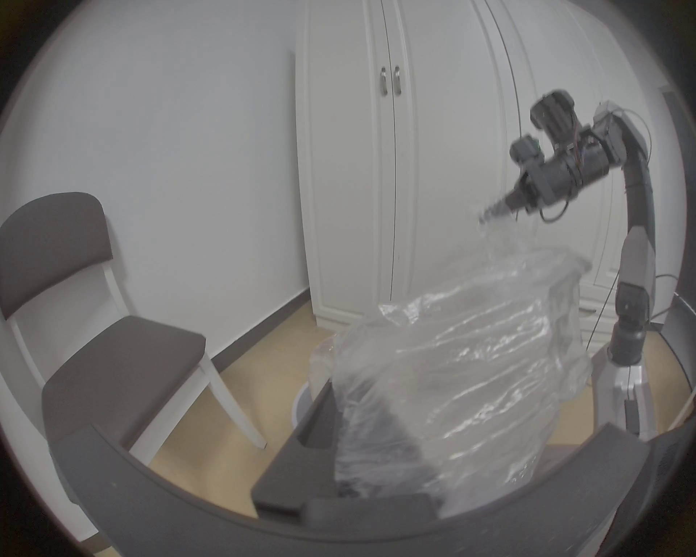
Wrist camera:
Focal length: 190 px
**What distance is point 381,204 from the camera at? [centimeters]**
61.7 cm.

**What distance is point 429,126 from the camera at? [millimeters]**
Around 450 mm.

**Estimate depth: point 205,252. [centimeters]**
About 59.6 cm from the camera.

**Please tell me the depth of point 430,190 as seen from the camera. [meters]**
0.532 m or so.

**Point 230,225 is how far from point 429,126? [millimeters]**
That's roughly 807 mm.

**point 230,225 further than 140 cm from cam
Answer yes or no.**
no

